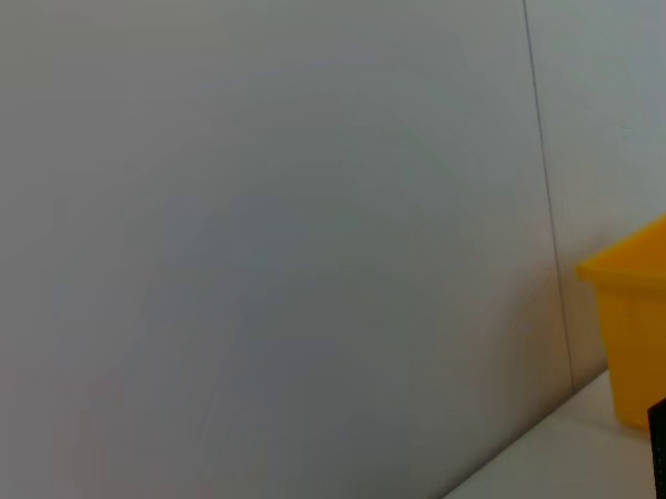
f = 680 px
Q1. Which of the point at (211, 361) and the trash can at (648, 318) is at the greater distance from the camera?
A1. The trash can at (648, 318).

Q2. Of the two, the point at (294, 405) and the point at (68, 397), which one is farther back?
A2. The point at (294, 405).

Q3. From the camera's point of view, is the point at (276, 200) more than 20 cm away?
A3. Yes.

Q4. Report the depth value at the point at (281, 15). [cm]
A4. 34.1 cm.

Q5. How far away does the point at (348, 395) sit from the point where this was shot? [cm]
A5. 39.1 cm.

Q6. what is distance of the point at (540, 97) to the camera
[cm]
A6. 48.1 cm.

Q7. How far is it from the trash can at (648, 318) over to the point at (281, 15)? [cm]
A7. 28.2 cm.

